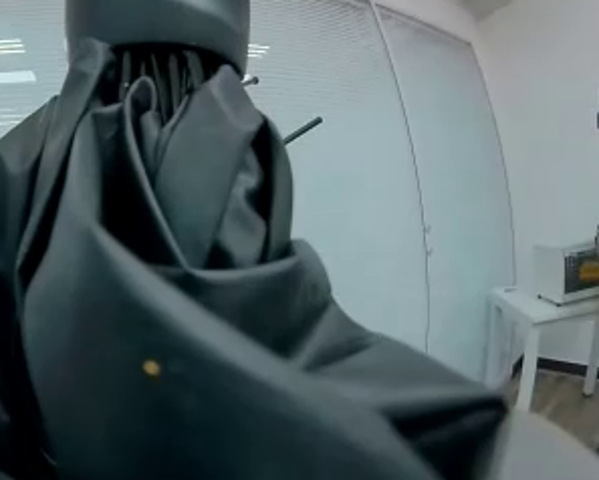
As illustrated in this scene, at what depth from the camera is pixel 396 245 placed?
1.648 meters

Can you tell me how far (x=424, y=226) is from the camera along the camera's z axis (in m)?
1.765

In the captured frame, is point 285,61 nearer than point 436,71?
Yes

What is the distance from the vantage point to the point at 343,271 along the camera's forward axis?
146.9 centimetres

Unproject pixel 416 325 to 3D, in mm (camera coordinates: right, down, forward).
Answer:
(643, 458, 1747)

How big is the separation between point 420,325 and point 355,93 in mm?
1263

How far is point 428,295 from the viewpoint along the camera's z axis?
70.19 inches

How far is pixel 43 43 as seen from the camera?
2.391 feet

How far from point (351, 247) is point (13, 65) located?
1652 mm

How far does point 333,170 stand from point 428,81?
1.052m

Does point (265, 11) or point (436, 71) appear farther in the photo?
point (436, 71)

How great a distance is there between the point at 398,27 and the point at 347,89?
77.1 cm

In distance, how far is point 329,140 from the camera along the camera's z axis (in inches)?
57.06

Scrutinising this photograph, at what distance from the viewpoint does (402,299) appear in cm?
167.8

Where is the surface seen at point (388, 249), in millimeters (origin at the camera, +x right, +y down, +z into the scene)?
(440, 48, 1618)

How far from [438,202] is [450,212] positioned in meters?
0.128

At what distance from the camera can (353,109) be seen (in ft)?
5.058

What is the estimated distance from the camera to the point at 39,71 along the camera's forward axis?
28.76 inches

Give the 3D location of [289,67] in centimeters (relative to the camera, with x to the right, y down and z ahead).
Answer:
(-0.1, -80.8, 135.6)

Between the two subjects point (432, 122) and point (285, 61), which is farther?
point (432, 122)

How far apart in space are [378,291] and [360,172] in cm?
57.3
